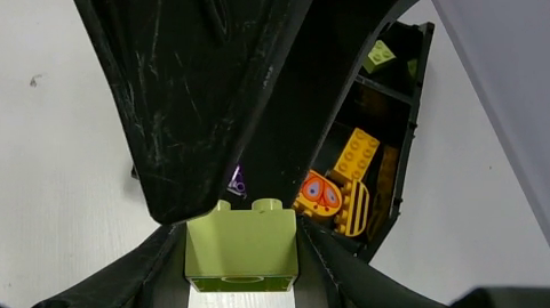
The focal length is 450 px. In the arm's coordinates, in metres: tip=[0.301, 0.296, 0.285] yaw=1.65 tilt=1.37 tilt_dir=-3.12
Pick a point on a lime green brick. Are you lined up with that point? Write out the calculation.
Lime green brick: at (240, 250)
Spot straight below the gripper: (240, 223)
Offset right in the image ≈ -0.003 m
Offset up in the image ≈ -0.015 m
Image right, in the arm's axes = (cos(yaw), sin(yaw)) = (cos(1.65), sin(1.65)) = (-0.079, 0.997)
Image up, in the arm's axes = (-sin(yaw), cos(yaw)) = (-0.997, -0.079)
Move = offset right · image right + offset up · image up = -0.003 · (-0.079, 0.997) + (-0.015) · (-0.997, -0.079) = (0.015, -0.002) m
Goal = tip + move = (0.301, 0.296) + (0.015, -0.002) = (0.316, 0.294) m
Length of the move = √(0.015² + (-0.002)²) = 0.015 m
Lined up (within 0.02 m)? 0.015 < 0.02, so yes
